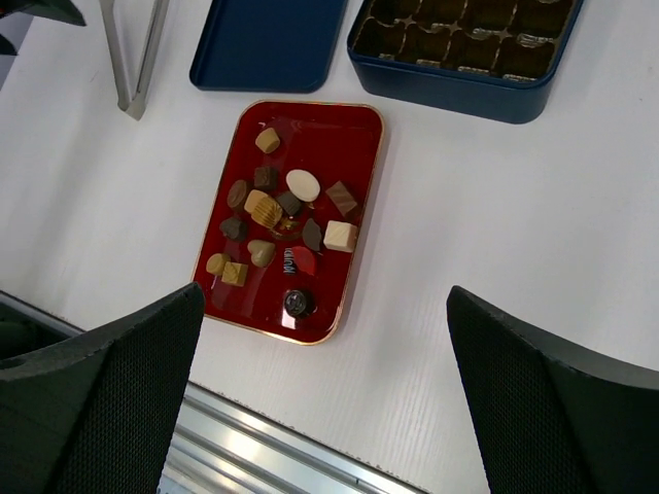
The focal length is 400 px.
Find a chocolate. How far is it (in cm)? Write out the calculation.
Pixel: (234, 228)
Endpoints: (220, 224), (246, 233)
Apparent size = sqrt((246 - 220)^2 + (233 - 224)^2) = 28 px
Physical size: about 2.9 cm
Depth = focal length * physical size / apparent size = 400 * 2.9 / 28 = 41.4 cm
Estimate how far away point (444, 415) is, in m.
0.331
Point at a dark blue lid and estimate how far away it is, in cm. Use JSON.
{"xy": [259, 45], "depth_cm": 48.4}
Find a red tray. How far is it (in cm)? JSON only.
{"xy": [333, 141], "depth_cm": 42.1}
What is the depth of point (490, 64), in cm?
35.6
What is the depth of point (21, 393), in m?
0.062
